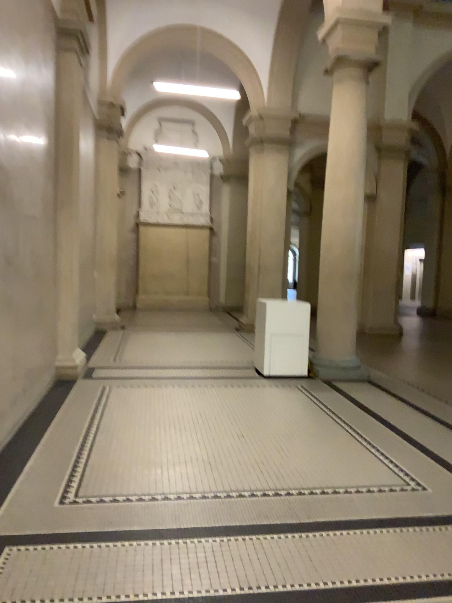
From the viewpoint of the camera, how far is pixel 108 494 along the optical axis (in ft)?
10.3

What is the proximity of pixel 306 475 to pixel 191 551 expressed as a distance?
1.21 m

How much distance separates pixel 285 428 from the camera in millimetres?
4469

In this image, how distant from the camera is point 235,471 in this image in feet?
11.7

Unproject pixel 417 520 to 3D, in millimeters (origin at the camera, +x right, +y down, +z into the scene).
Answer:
(1116, 1298, 2938)

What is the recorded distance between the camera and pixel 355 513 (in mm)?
3006

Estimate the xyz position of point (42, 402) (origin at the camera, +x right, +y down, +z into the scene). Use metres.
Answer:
(-1.83, 1.02, 4.96)

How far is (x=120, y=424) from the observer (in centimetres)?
443

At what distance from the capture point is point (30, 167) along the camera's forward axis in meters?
4.31

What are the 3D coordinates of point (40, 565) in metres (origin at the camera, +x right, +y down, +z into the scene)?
(-0.90, 1.28, 2.40)

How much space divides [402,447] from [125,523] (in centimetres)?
240

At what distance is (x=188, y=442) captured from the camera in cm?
406

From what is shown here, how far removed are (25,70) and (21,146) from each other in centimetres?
59

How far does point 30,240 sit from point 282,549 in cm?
337

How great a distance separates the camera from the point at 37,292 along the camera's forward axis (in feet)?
15.9

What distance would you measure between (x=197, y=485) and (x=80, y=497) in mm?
749

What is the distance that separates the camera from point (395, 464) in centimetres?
378
